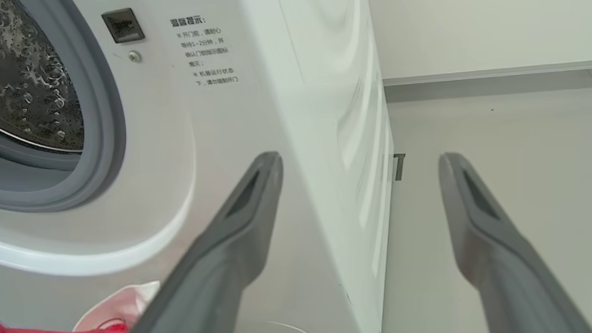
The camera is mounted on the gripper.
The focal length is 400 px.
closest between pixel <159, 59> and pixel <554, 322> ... pixel <554, 322>
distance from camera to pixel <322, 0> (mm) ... 361
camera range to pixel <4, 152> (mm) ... 466
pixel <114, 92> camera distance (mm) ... 299
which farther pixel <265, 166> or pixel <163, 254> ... pixel <163, 254>
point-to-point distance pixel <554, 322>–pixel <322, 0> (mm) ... 352
